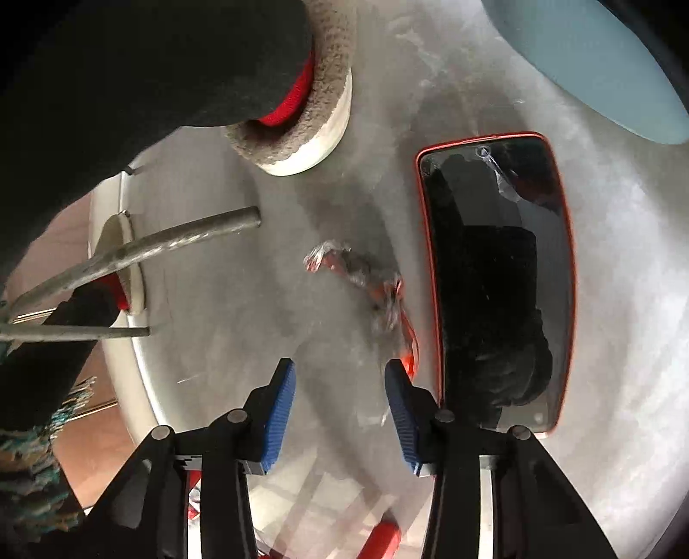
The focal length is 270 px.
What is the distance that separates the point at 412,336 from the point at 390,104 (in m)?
0.15

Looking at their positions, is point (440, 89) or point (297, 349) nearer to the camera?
point (440, 89)

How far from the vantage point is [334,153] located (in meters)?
0.17

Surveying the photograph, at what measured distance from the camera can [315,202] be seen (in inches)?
7.27

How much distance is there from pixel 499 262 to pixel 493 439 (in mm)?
88

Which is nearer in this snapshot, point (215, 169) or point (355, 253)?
point (355, 253)

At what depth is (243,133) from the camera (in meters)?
0.16

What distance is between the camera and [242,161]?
22.2 centimetres

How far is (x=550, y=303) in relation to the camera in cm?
10.5

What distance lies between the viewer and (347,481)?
22.3 cm

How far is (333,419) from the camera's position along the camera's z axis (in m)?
0.21

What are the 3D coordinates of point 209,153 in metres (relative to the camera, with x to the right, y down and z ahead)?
(-0.155, -0.172, 0.251)

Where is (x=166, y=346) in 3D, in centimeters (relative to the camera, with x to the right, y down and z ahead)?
(-31.3, 8.6, 39.9)

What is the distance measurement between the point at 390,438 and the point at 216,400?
253 mm

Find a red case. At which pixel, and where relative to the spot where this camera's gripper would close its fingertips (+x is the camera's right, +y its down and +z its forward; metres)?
[500,280], offset (0.079, -0.046, -0.013)

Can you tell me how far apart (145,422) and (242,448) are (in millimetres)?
836

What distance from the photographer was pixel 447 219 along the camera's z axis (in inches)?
5.02

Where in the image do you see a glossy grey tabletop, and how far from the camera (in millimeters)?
[241, 267], 240 millimeters

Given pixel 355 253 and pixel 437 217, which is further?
pixel 355 253
